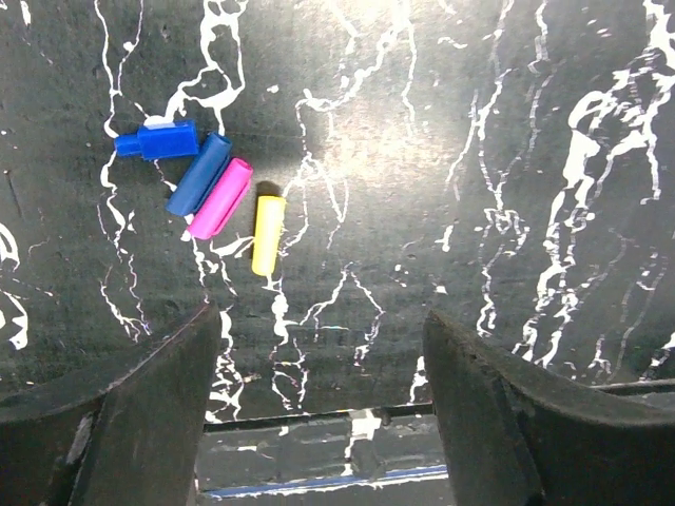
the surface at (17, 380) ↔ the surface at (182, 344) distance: 20 centimetres
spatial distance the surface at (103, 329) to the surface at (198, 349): 15 centimetres
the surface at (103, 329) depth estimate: 24 centimetres
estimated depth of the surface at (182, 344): 11 centimetres
